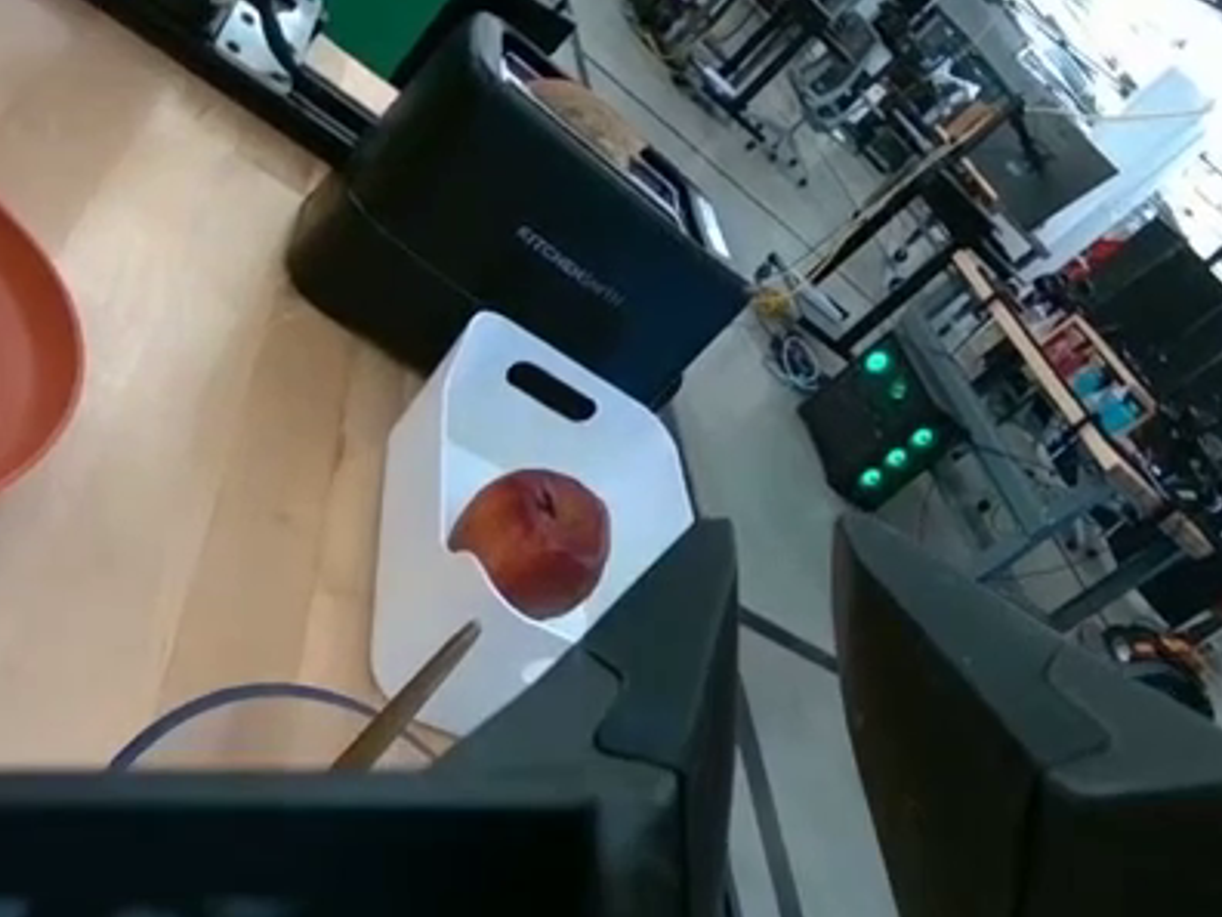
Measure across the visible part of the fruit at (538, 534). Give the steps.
Real span ≈ 6.4 cm
Endpoints: (486, 488), (594, 585)
Apparent span = sqrt((594 - 486)^2 + (585 - 488)^2) = 145 px
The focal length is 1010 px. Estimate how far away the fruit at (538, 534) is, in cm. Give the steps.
Depth = focal length * real span / apparent span = 1010 * 6.4 / 145 = 44.6 cm
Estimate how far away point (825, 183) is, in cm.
461.0
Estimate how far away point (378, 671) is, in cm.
40.9
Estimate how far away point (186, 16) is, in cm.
60.6
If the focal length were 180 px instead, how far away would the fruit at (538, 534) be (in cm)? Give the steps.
Depth = focal length * real span / apparent span = 180 * 6.4 / 145 = 7.9 cm
